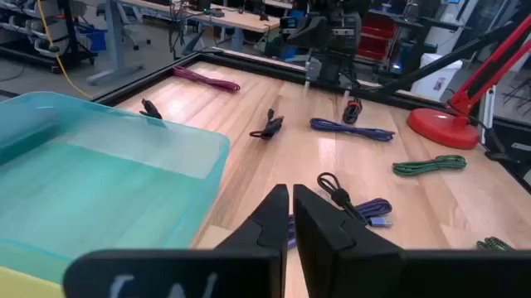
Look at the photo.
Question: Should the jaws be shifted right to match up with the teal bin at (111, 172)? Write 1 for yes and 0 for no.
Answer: 0

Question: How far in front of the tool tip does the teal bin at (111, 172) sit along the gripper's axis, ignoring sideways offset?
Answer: 20.0 cm

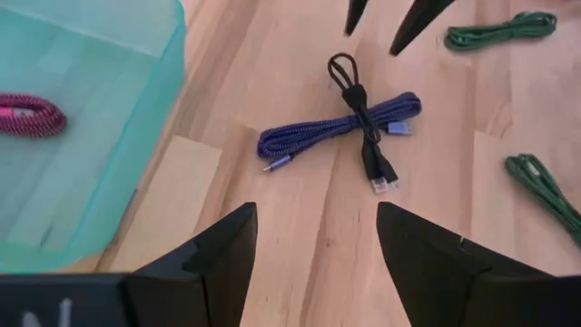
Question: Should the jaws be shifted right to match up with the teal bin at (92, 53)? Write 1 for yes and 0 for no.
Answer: 0

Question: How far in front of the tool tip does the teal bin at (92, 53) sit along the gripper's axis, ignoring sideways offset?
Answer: 16.7 cm

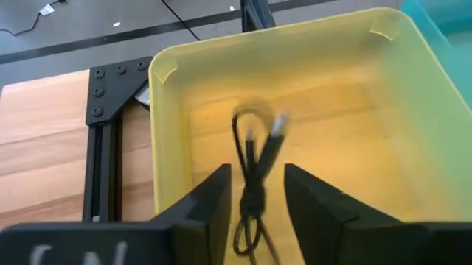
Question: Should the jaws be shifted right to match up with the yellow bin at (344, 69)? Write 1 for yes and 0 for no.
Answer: 1

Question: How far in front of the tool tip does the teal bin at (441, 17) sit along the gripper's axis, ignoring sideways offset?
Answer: 13.2 cm

